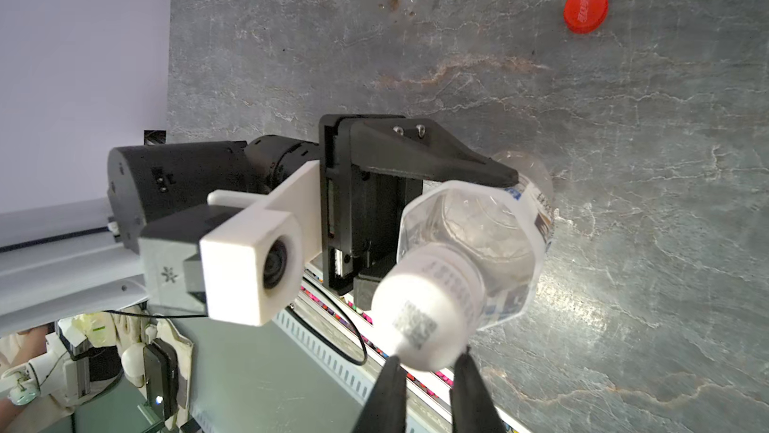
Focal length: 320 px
Of the statements the red cap located at (588, 1) is nearer or the white cap located at (427, 301) is nearer, regarding closeness to the lens, which one holds? the white cap is nearer
To widen the gap between the shorter bottle located at (462, 279) and the red cap located at (588, 1) by moving only the red cap located at (588, 1), should it be shoved right or left in the image? right
If you sort the red cap located at (588, 1) and the white cap located at (427, 301) by negative x ascending, which is at index 0, the white cap located at (427, 301) or the red cap located at (588, 1)? the red cap
If a ripple spread out evenly in all directions from the camera, which object would it pass first, the white cap located at (427, 301) or the red cap located at (588, 1)? the white cap
